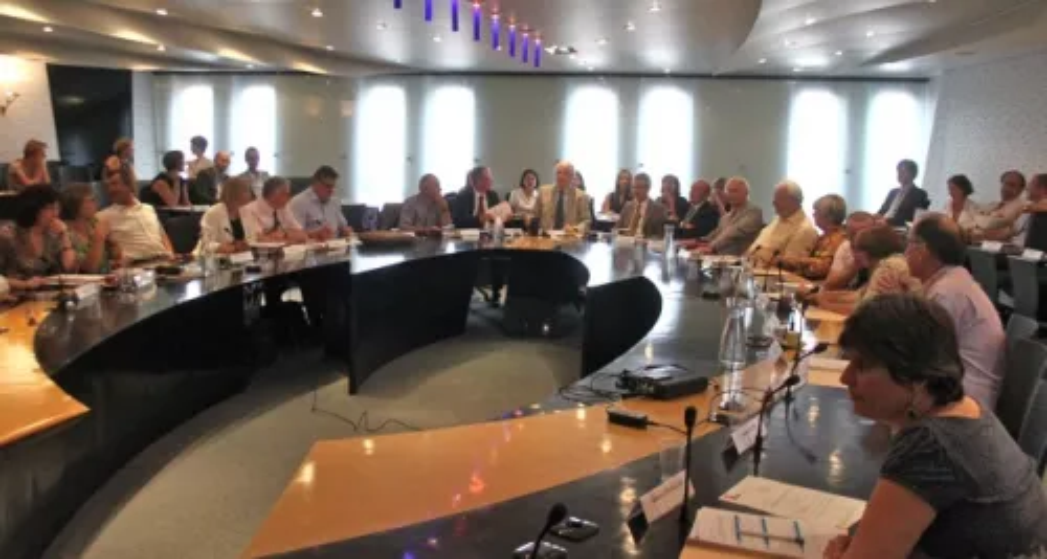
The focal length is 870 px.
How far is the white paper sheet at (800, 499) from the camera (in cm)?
170.3
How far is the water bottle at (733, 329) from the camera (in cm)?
282.8
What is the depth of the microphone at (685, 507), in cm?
163.3
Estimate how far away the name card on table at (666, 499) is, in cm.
156.3
